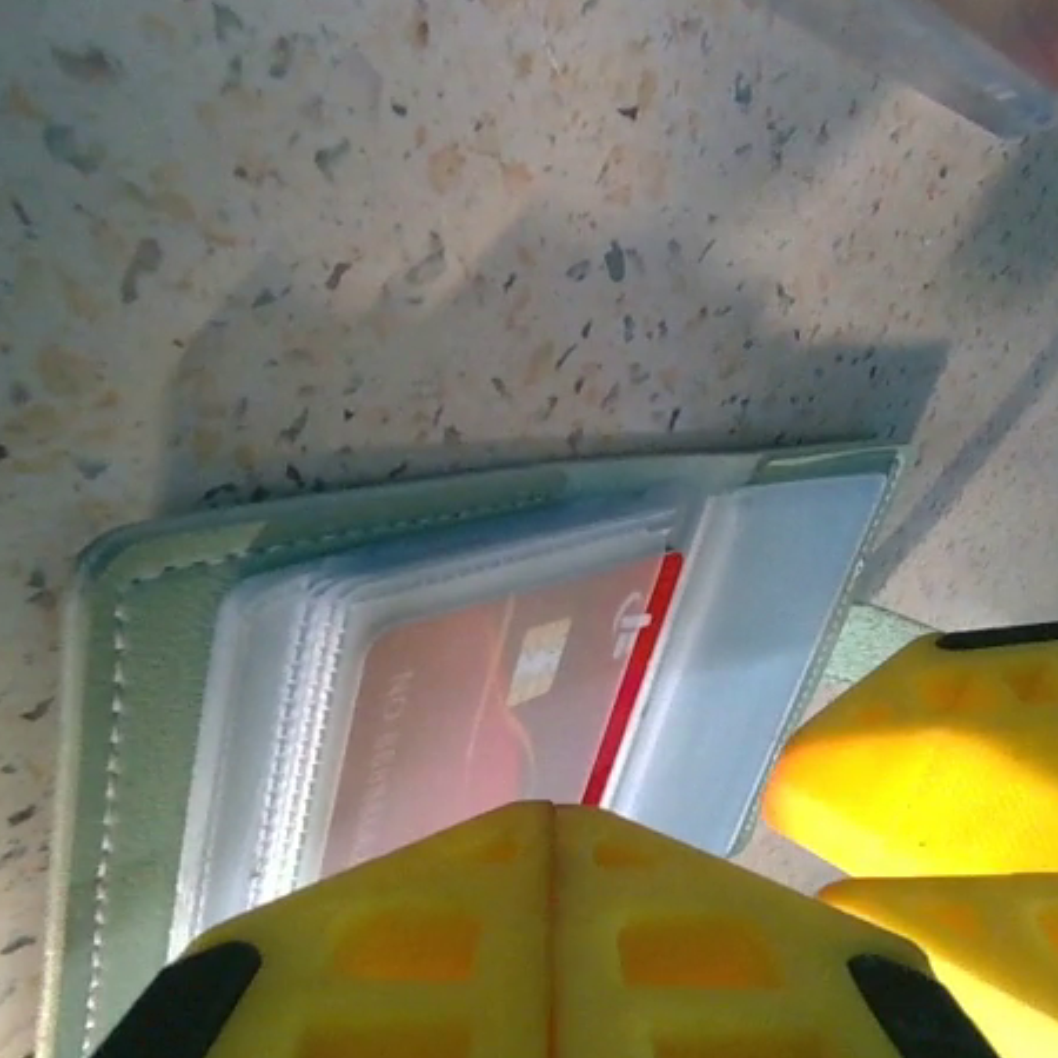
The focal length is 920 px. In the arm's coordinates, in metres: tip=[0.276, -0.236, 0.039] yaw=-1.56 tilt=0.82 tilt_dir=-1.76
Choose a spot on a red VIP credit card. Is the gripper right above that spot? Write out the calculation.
Red VIP credit card: at (497, 701)
Where the gripper would land: (445, 764)
Offset right in the image ≈ 0.008 m
Offset up in the image ≈ 0.004 m
Image right, in the arm's axes = (cos(yaw), sin(yaw)) = (cos(-1.56), sin(-1.56)) = (0.011, -1.000)
Image up, in the arm's axes = (-sin(yaw), cos(yaw)) = (1.000, 0.011)
Move = offset right * image right + offset up * image up = 0.008 * (0.011, -1.000) + 0.004 * (1.000, 0.011) = (0.004, -0.008) m
Target = tip + move = (0.276, -0.236) + (0.004, -0.008) = (0.280, -0.244) m
Length of the move = sqrt(0.004^2 + (-0.008)^2) = 0.009 m
Lined up (within 0.02 m)? 0.009 < 0.02, so yes
